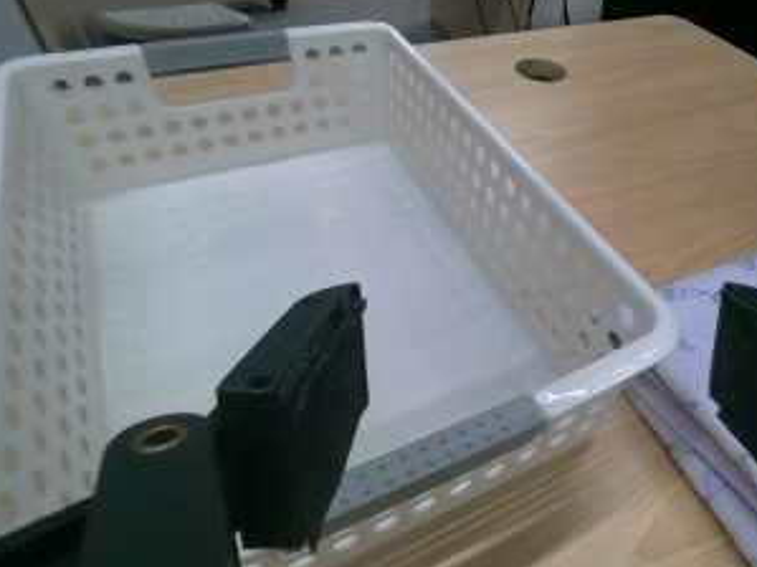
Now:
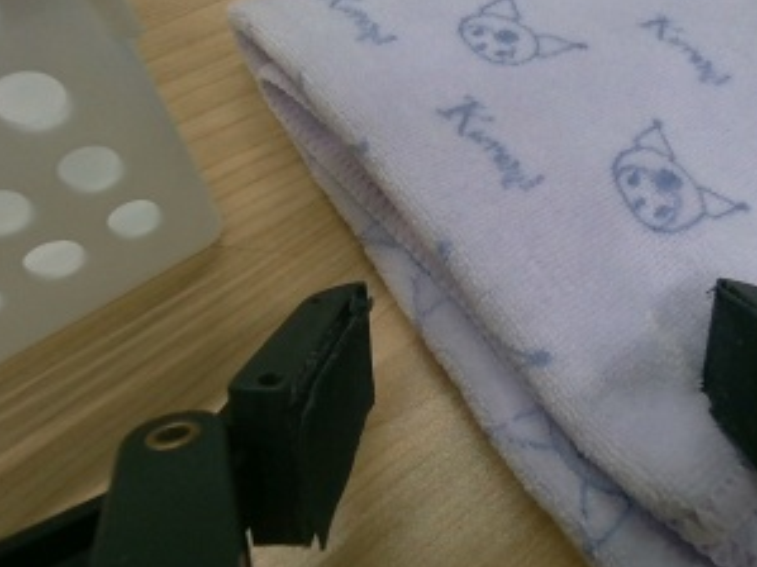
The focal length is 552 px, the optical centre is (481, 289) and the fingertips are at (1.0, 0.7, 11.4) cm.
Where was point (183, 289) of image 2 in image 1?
[560, 467]
